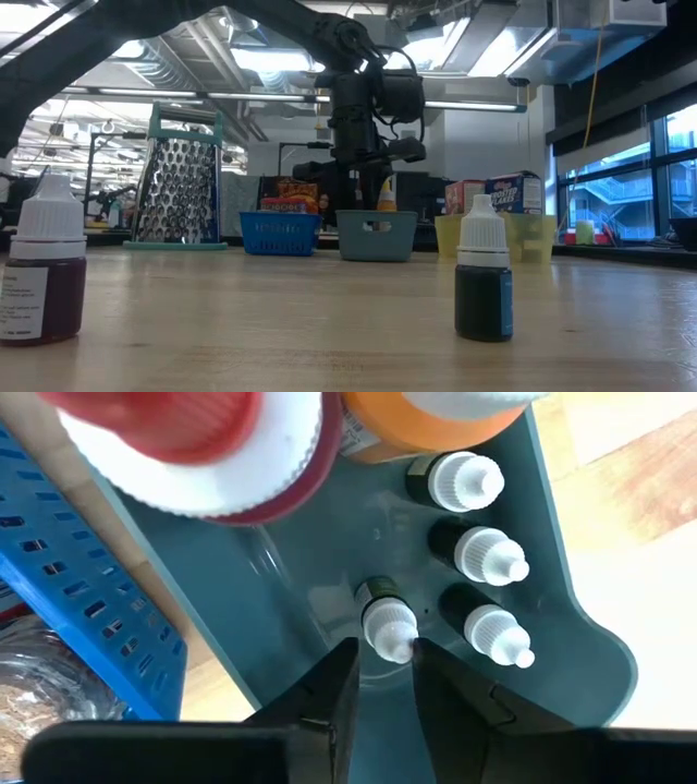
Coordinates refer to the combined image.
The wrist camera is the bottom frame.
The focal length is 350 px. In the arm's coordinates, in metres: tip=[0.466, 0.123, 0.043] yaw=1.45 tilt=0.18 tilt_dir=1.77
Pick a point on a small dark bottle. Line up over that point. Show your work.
Small dark bottle: pixel (380, 597)
Spot straight below the gripper: (384, 653)
Gap right in the picture ≈ 0.003 m
Gap up in the picture ≈ 0.011 m
Picture right, in the arm's axes = (cos(yaw), sin(yaw)) = (cos(1.45), sin(1.45)) = (0.121, 0.993)
Picture up, in the arm's axes = (-sin(yaw), cos(yaw)) = (-0.993, 0.121)
Move = gap right × picture right + gap up × picture up = 0.003 × (0.121, 0.993) + 0.011 × (-0.993, 0.121) = (-0.011, 0.004) m
Goal = tip + move = (0.466, 0.123) + (-0.011, 0.004) = (0.455, 0.127) m
Distance to move = √((-0.011)² + 0.004²) = 0.012 m
Lined up before the move (within 0.02 m)? 0.012 < 0.02, so yes
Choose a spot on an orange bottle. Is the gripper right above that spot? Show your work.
Orange bottle: pixel (423, 419)
Spot straight below the gripper: (384, 653)
Gap right in the picture ≈ -0.005 m (measured parallel to the ground, though from here the point appears right of the landing spot)
Gap up in the picture ≈ 0.060 m
Picture right, in the arm's axes = (cos(yaw), sin(yaw)) = (cos(1.45), sin(1.45)) = (0.121, 0.993)
Picture up, in the arm's axes = (-sin(yaw), cos(yaw)) = (-0.993, 0.121)
Move = gap right × picture right + gap up × picture up = -0.005 × (0.121, 0.993) + 0.060 × (-0.993, 0.121) = (-0.060, 0.002) m
Goal = tip + move = (0.466, 0.123) + (-0.060, 0.002) = (0.406, 0.125) m
Distance to move = √((-0.060)² + 0.002²) = 0.060 m
Lined up (within 0.02 m)? 0.060 ≥ 0.02, so no
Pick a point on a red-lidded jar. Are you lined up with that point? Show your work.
Red-lidded jar: pixel (206, 447)
Spot straight below the gripper: (384, 653)
Gap right in the picture ≈ -0.034 m
Gap up in the picture ≈ 0.054 m
Picture right, in the arm's axes = (cos(yaw), sin(yaw)) = (cos(1.45), sin(1.45)) = (0.121, 0.993)
Picture up, in the arm's axes = (-sin(yaw), cos(yaw)) = (-0.993, 0.121)
Move = gap right × picture right + gap up × picture up = -0.034 × (0.121, 0.993) + 0.054 × (-0.993, 0.121) = (-0.058, -0.027) m
Goal = tip + move = (0.466, 0.123) + (-0.058, -0.027) = (0.408, 0.096) m
Distance to move = √((-0.058)² + (-0.027)²) = 0.064 m
Lined up (within 0.02 m)? 0.064 ≥ 0.02, so no
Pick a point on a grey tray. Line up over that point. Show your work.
Grey tray: pixel (550, 648)
Spot straight below the gripper: (384, 653)
Gap right in the picture ≈ 0.063 m
Gap up in the picture ≈ -0.007 m
Picture right, in the arm's axes = (cos(yaw), sin(yaw)) = (cos(1.45), sin(1.45)) = (0.121, 0.993)
Picture up, in the arm's axes = (-sin(yaw), cos(yaw)) = (-0.993, 0.121)
Move = gap right × picture right + gap up × picture up = 0.063 × (0.121, 0.993) + (-0.007) × (-0.993, 0.121) = (0.015, 0.062) m
Goal = tip + move = (0.466, 0.123) + (0.015, 0.062) = (0.481, 0.185) m
Distance to move = √(0.015² + 0.062²) = 0.064 m
Lined up before the move (within 0.02 m)? 0.064 ≥ 0.02, so no
